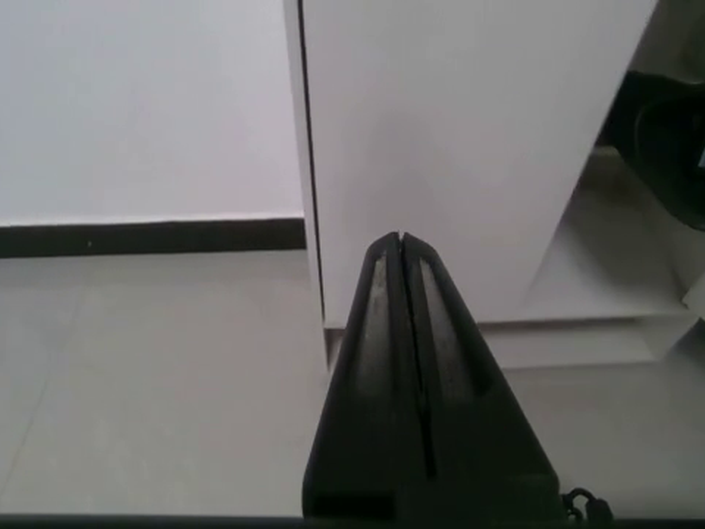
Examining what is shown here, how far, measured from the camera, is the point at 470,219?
1.283ft

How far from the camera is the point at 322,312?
1.540ft

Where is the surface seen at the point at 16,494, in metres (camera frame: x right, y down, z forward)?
(-0.355, 0.243, 0.504)

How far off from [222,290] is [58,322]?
0.211 m

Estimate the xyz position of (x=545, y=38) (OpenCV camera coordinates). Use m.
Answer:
(0.114, -0.134, 0.283)

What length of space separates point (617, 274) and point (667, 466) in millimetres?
233

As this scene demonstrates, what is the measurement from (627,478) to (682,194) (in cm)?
37.0

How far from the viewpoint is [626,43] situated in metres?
0.287

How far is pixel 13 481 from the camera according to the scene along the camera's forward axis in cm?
51.1

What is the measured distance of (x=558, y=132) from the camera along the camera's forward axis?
0.334 meters

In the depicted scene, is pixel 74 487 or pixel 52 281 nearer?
pixel 74 487

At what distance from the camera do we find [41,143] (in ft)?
1.821

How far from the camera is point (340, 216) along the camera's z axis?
377 mm

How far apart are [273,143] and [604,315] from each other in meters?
0.424

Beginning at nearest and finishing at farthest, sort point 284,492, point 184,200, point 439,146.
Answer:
point 439,146, point 284,492, point 184,200

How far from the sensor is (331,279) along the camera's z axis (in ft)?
1.420

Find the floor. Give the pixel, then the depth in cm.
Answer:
(113, 384), 57.4 cm
